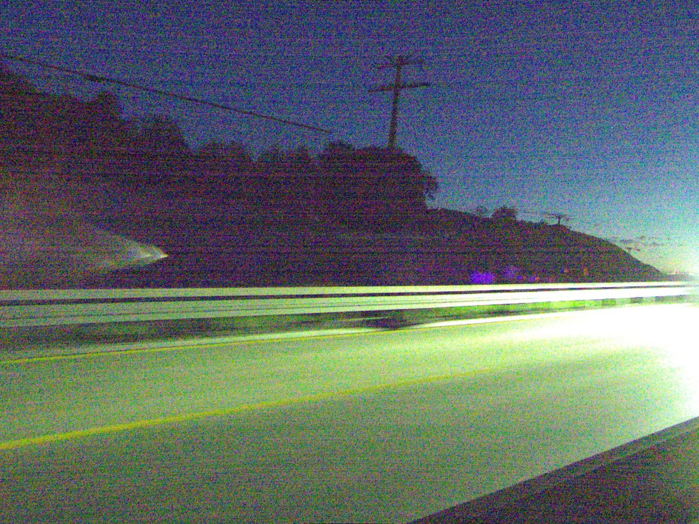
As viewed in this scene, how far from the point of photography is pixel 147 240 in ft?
189

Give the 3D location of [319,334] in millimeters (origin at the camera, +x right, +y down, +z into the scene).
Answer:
(-633, 1444, 8859)

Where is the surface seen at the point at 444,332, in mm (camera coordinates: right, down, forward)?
(2122, 1495, 9563)

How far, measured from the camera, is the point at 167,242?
58843mm

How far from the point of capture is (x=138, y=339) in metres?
7.45

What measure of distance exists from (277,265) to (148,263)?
18.1m

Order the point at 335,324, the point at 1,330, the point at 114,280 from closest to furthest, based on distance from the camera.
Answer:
the point at 1,330
the point at 335,324
the point at 114,280

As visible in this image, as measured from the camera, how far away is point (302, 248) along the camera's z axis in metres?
71.1

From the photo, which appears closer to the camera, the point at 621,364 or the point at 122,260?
the point at 621,364

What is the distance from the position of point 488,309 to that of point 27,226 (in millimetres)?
54996

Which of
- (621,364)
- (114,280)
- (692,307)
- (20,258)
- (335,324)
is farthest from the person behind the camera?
(114,280)

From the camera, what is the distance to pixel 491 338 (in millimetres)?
8763

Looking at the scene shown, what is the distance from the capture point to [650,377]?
5933mm

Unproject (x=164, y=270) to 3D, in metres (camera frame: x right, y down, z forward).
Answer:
(-21.18, 0.92, 48.95)

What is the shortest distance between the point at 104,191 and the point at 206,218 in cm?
1611

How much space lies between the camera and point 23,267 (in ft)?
140

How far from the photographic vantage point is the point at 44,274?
143 ft

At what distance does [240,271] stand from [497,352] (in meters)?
53.8

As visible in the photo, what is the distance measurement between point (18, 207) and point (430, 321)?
65521mm

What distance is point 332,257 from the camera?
239 ft

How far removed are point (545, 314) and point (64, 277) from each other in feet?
156

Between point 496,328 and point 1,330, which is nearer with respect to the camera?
point 1,330
